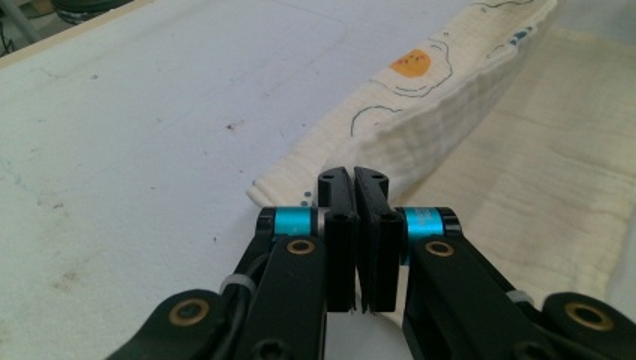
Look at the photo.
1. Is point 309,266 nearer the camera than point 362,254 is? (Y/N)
Y
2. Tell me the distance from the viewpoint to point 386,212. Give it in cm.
about 8.0 cm
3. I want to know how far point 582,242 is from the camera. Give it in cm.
about 16.1 cm
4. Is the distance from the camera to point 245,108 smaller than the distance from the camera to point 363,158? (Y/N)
N
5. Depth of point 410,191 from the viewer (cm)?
about 18.6 cm
